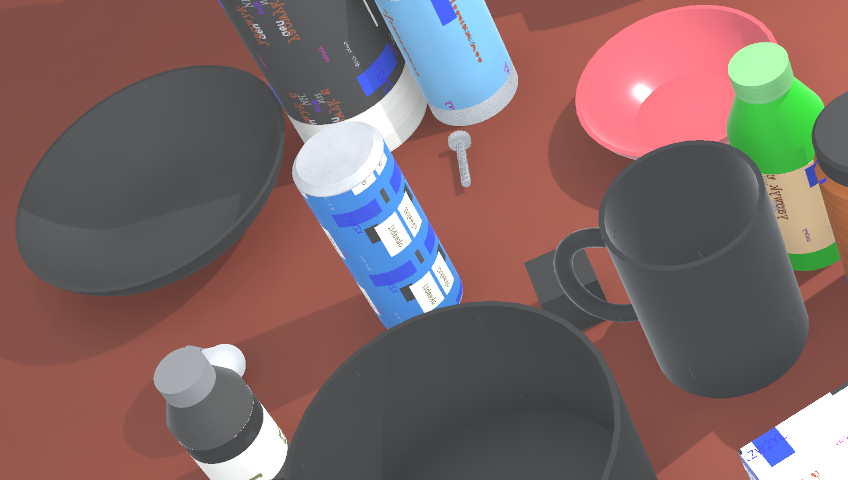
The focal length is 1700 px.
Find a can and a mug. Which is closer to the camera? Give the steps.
Can: pixel (375, 222), depth ~ 91.4 cm
Mug: pixel (708, 302), depth ~ 82.4 cm
Depths: 82.4 < 91.4
Closer: mug
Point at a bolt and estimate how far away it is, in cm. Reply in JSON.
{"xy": [460, 147], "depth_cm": 106.2}
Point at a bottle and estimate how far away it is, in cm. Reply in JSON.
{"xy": [782, 148], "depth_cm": 84.8}
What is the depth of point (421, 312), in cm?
96.8
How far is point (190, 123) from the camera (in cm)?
116.6
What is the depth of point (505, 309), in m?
0.851
